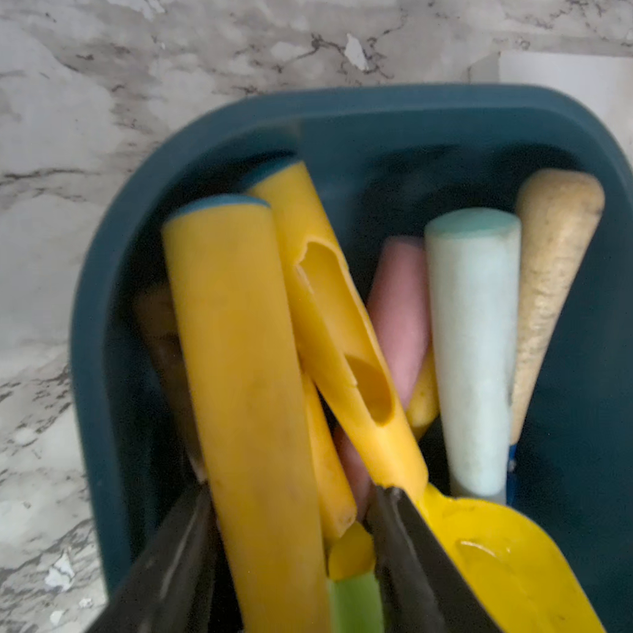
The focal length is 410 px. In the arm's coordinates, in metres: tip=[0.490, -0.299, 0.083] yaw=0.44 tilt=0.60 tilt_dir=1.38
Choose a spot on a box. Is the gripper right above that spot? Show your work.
Box: at (614, 344)
Where the gripper would land: (228, 418)
Offset right in the picture: about 0.118 m
Offset up in the picture: about 0.028 m
Picture right, in the arm's axes = (cos(yaw), sin(yaw)) = (cos(0.44), sin(0.44)) = (0.905, 0.426)
Picture up, in the arm's axes = (-sin(yaw), cos(yaw)) = (-0.426, 0.905)
Move = offset right * picture right + offset up * picture up = 0.118 * (0.905, 0.426) + 0.028 * (-0.426, 0.905) = (0.095, 0.076) m
Goal = tip + move = (0.490, -0.299) + (0.095, 0.076) = (0.585, -0.223) m
Length of the move = sqrt(0.095^2 + 0.076^2) = 0.122 m
Lined up (within 0.02 m)? 0.122 >= 0.02, so no
